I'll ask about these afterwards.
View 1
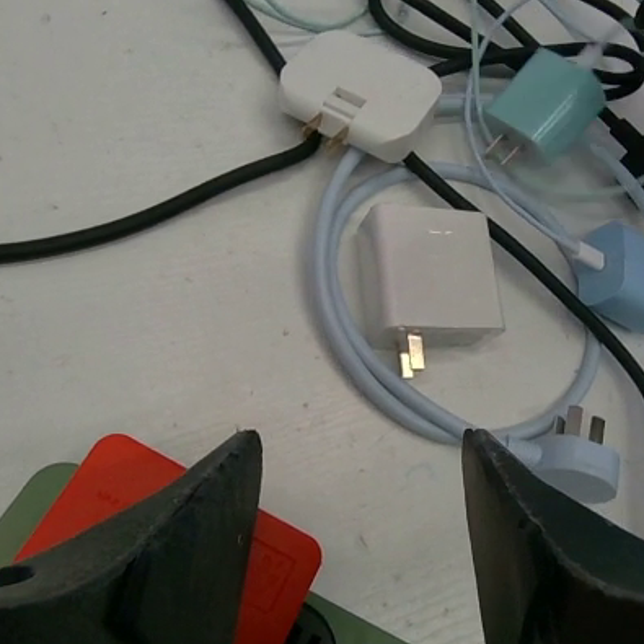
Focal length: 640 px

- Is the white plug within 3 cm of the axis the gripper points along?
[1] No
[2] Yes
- [2]
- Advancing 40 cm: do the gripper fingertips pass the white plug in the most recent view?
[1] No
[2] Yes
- [2]
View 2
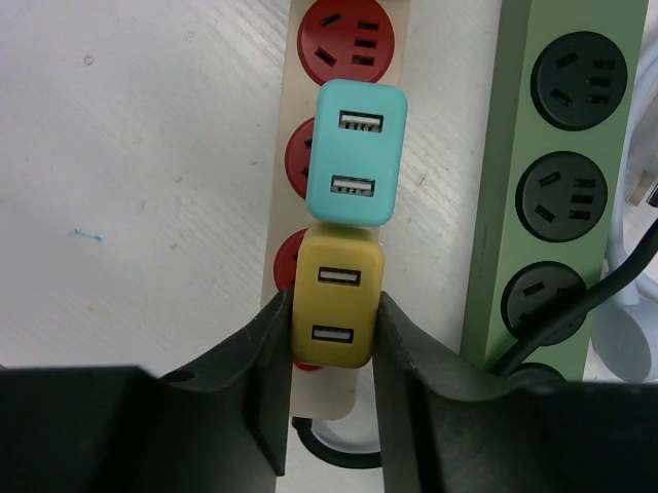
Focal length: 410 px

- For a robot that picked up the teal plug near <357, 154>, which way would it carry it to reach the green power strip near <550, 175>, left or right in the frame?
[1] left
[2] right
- [2]
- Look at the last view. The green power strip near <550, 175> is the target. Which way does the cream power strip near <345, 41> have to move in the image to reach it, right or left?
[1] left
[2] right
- [2]
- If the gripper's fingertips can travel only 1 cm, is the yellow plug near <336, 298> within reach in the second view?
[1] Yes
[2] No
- [2]
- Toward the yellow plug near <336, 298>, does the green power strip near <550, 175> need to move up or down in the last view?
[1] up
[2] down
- [2]
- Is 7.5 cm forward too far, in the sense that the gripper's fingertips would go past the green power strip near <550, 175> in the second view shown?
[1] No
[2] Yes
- [2]
